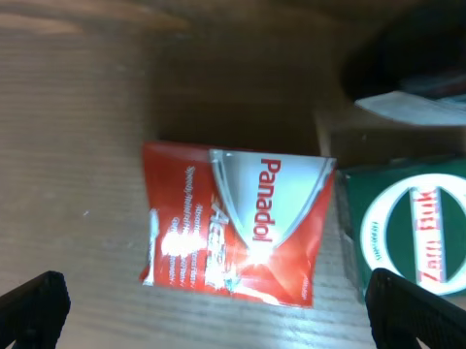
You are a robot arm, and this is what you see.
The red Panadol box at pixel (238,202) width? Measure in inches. Approximately 3.0 in
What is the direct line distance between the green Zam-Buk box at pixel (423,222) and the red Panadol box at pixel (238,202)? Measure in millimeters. Approximately 81 mm
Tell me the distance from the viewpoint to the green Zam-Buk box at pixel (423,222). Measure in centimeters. Approximately 13.6 cm
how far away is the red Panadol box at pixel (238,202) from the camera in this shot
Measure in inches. Approximately 5.4 in
